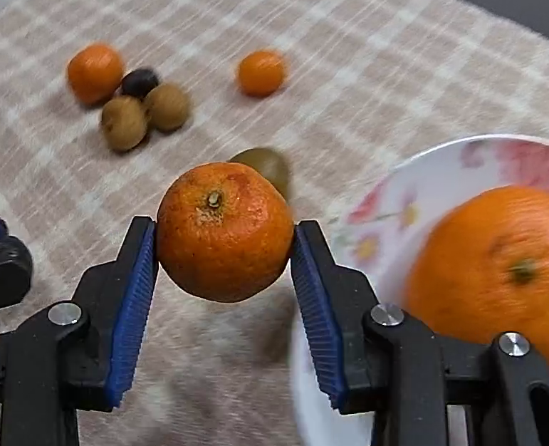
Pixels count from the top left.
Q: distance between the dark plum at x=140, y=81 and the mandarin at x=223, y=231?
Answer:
around 6.5 inches
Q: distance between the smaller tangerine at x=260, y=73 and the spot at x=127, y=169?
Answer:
around 3.5 inches
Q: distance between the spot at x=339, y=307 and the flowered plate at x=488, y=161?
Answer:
around 5.0 inches
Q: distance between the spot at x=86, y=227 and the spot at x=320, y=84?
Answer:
around 6.0 inches
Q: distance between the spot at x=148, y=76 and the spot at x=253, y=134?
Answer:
around 2.8 inches
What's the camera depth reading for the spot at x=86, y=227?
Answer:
around 8.1 inches
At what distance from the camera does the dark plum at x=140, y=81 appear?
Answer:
around 9.2 inches
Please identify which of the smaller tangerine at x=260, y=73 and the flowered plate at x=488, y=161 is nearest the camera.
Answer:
the flowered plate
